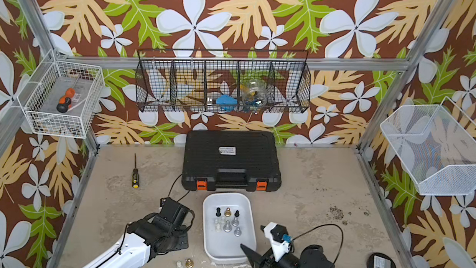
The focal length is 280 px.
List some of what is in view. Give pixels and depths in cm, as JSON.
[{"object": "black tool case", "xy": [226, 159], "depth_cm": 110.7}, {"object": "yellow black screwdriver", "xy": [135, 174], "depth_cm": 111.2}]
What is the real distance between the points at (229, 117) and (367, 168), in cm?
64.5
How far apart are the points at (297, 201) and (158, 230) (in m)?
0.622
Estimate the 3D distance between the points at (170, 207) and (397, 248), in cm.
80.9
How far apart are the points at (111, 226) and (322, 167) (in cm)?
85.5
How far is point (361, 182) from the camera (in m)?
1.125
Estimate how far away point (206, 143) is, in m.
1.193
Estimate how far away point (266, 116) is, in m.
1.155
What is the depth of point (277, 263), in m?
0.691
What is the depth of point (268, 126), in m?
1.181
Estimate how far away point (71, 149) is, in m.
1.090
